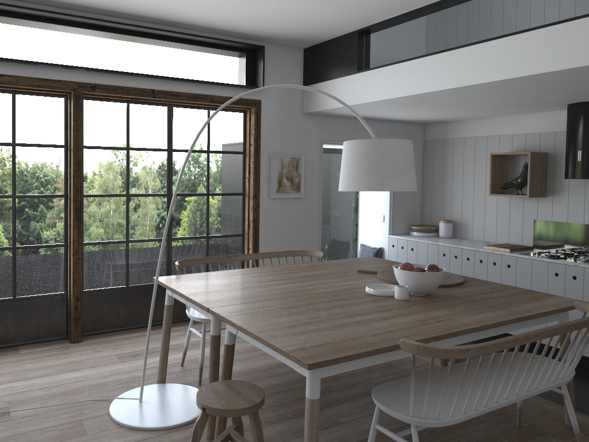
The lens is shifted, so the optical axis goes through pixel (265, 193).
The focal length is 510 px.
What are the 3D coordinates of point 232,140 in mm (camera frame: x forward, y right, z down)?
(5276, -339, -556)

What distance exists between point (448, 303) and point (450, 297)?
5.5 inches

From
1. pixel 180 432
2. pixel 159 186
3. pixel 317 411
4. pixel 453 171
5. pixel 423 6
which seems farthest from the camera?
pixel 453 171

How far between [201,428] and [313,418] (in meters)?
0.57

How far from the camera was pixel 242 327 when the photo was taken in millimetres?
2433

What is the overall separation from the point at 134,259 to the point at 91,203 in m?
0.67

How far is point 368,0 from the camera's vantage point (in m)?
3.96

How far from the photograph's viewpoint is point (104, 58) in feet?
15.0

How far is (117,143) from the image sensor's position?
4.67m

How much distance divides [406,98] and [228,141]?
1.85 m

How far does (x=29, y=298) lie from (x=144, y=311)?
1.03 m

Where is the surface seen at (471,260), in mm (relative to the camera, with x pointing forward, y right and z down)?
(5256, 2134, 695)

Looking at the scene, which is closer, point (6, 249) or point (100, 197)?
point (6, 249)

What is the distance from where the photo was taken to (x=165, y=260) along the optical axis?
496cm

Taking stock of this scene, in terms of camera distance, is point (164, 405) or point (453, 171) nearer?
point (164, 405)

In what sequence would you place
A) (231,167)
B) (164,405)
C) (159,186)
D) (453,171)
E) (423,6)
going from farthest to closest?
(453,171) → (231,167) → (159,186) → (423,6) → (164,405)

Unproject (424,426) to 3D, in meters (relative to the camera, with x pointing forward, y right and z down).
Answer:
(2.14, 0.67, 0.98)

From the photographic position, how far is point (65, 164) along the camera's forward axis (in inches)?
175

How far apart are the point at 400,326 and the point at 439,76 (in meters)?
2.25

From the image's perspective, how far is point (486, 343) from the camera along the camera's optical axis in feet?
6.77

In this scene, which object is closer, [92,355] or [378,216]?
[92,355]

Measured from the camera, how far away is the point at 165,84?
4.73 m

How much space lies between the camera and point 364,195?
6.66 m
